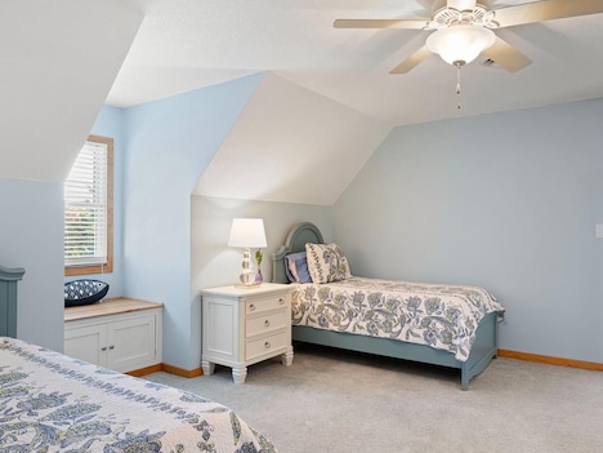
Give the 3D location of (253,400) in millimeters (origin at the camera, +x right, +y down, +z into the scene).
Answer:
(-345, 1275, 3373)

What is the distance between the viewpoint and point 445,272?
4.82 meters

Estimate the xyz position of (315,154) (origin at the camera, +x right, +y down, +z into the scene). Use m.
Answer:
(0.15, -0.75, 4.70)

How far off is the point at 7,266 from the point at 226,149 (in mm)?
1715

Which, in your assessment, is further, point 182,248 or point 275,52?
point 182,248

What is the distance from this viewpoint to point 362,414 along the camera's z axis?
3064 mm

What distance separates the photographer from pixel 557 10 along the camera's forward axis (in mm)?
1816

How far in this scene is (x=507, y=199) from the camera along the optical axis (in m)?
4.43

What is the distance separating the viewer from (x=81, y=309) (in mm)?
3868

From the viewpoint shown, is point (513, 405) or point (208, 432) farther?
point (513, 405)

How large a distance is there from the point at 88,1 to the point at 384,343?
10.6ft

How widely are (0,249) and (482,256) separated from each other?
160 inches

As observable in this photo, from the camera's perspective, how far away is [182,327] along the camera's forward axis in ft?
13.2

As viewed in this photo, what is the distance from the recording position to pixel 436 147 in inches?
193

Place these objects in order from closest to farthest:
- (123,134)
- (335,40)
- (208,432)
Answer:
(208,432), (335,40), (123,134)

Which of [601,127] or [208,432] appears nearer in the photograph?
[208,432]

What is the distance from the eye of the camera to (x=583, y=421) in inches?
112

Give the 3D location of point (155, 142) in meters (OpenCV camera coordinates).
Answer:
(-1.32, -0.77, 4.26)

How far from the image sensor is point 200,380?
12.8 feet

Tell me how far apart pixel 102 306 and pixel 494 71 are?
374 centimetres

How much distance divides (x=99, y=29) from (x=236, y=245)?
203 cm

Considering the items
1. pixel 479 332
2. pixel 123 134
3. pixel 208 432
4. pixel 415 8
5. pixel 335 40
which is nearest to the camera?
pixel 208 432

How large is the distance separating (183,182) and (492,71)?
8.87ft
